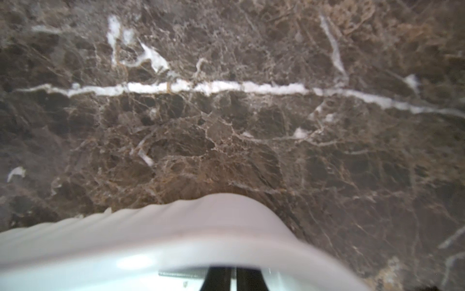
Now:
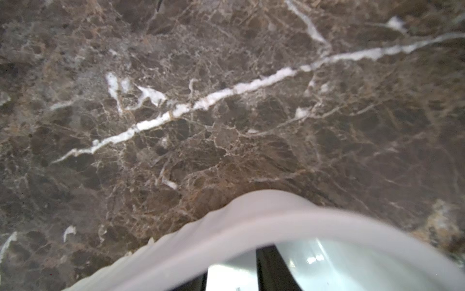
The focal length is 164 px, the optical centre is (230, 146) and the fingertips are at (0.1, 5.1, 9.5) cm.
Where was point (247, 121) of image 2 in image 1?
[245, 123]
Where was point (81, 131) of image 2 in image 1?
[62, 68]
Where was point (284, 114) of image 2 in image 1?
[284, 129]
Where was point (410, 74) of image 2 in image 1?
[409, 134]
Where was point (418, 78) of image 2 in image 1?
[414, 141]
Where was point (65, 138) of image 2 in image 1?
[41, 69]
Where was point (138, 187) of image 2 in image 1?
[110, 151]
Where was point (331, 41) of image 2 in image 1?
[350, 75]
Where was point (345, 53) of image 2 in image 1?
[359, 91]
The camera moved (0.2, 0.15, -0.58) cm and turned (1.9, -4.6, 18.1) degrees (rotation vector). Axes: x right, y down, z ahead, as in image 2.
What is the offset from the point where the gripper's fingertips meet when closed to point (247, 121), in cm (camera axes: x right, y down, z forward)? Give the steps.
Match in image 1: (245, 123)
Lens distortion: small
With the camera's turn undone = (245, 123) rotated by (-1.9, 4.6, -18.1) degrees = (251, 123)
Disparity in x = 251 - 247 = 4 px, too small to triangulate
Depth ~ 10.4 cm
Right of the camera = (x - centre x) * depth / focal length = (247 - 230) * 10.4 / 164 = 1.1 cm
Down from the camera = (y - centre y) * depth / focal length = (121 - 146) * 10.4 / 164 = -1.6 cm
Offset = (right, down, depth) - fingertips = (1.1, -1.6, 10.4) - (0.1, 5.1, 9.5) = (1.0, -6.7, 0.9) cm
Between the fingers? no
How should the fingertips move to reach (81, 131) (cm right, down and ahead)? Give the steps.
Match in image 1: (62, 68)
Lens distortion: small
With the camera's turn undone = (62, 68) rotated by (-1.9, 4.6, -18.1) degrees = (75, 129)
Disparity in x = 75 - 81 = -6 px, too small to triangulate
Depth ~ 11.3 cm
Right of the camera = (x - centre x) * depth / focal length = (81 - 230) * 11.3 / 164 = -10.3 cm
Down from the camera = (y - centre y) * depth / focal length = (131 - 146) * 11.3 / 164 = -1.0 cm
Offset = (right, down, depth) - fingertips = (-10.3, -1.0, 11.3) - (0.1, 5.1, 9.5) = (-10.4, -6.1, 1.8) cm
Between the fingers? no
